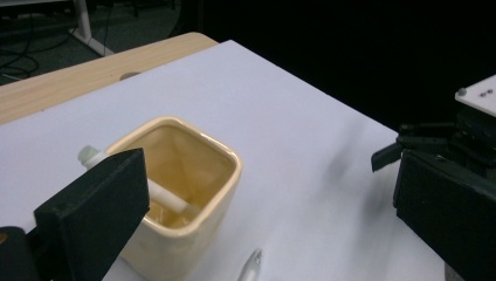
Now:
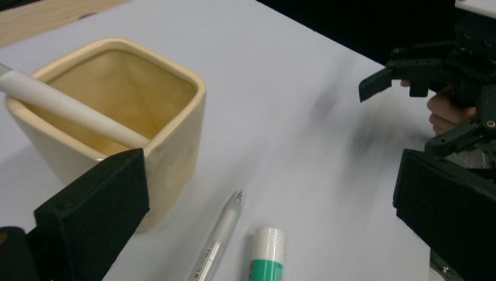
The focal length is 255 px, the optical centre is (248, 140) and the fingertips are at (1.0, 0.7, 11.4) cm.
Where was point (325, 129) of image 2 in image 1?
[338, 192]
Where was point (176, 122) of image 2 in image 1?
[219, 195]
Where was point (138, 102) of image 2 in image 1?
[177, 165]
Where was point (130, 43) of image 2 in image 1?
[180, 121]
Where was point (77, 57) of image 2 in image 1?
[139, 134]
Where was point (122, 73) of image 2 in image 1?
[167, 142]
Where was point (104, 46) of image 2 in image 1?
[159, 123]
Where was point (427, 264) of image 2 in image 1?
out of view
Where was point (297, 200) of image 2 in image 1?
[313, 263]
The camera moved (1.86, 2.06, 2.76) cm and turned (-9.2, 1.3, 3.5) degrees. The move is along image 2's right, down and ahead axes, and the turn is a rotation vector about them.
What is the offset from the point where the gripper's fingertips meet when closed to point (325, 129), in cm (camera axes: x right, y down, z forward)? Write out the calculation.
In image 1: (338, 192)
Lens distortion: small
Corrected for the turn = (338, 192) rotated by (9.2, -1.3, -3.5) degrees = (332, 145)
Parallax in y = 145 − 129 = 16 px
Pixels from centre = 145 − 140 = 5 px
Depth = (focal length × move down − pixels from centre × move ahead) / parallax = (255 × 2.06 − 5 × 2.76) / 16 = (525.3 − 13.8) / 16 = 511.5 / 16 = 32.0 cm
Right of the camera = (x − centre x) × depth / focal length = (325 − 248) × 32.0 / 255 = 9.7 cm
Down from the camera = (y − centre y) × depth / focal length = (129 − 140) × 32.0 / 255 = -1.4 cm
Offset = (right, down, depth) − fingertips = (9.7, -1.4, 32.0) − (1.0, 0.7, 11.4) = (8.7, -2.1, 20.6) cm
Would closing now pinch that exact spot? no
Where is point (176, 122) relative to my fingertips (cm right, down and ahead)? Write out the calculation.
In image 1: (219, 195)
Lens distortion: small
Corrected for the turn = (219, 195) rotated by (9.2, -1.3, -3.5) degrees = (216, 155)
Parallax in x = 216 − 176 = 40 px
Pixels from centre = 216 − 248 = -32 px
Depth = (focal length × move right − pixels from centre × move ahead) / parallax = (255 × 1.86 − (-32) × 2.76) / 40 = (474.3 − (-88.32)) / 40 = 562.62 / 40 = 14.1 cm
Right of the camera = (x − centre x) × depth / focal length = (176 − 248) × 14.1 / 255 = -4.0 cm
Down from the camera = (y − centre y) × depth / focal length = (122 − 140) × 14.1 / 255 = -1.0 cm
Offset = (right, down, depth) − fingertips = (-4.0, -1.0, 14.1) − (1.0, 0.7, 11.4) = (-5.0, -1.7, 2.7) cm
Would closing now pinch that exact spot? no
